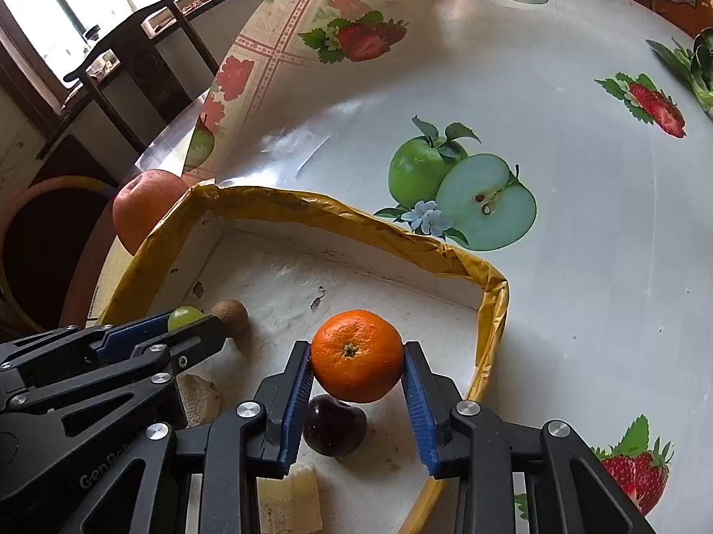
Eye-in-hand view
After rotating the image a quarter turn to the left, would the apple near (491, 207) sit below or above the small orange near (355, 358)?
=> above
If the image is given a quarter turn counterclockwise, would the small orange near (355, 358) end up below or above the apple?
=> below
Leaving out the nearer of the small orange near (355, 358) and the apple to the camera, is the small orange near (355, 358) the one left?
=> no
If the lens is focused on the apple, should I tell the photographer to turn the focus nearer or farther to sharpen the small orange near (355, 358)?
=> nearer
